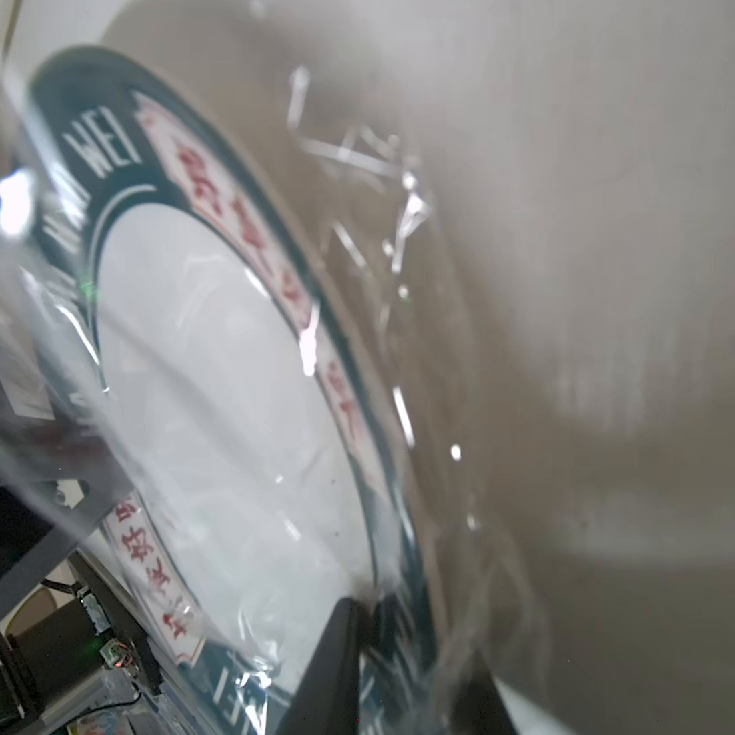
For the plastic wrap located at (183,261) to reach the plate located at (241,388), which vertical direction in the image does it need to move?
Answer: down
gripper left of the plastic wrap located at (183,261)? True or false?
Answer: false
I need the plate located at (241,388) lined up with the gripper without moving the gripper. Should I move it left or right, as it appears in the image?
Answer: right
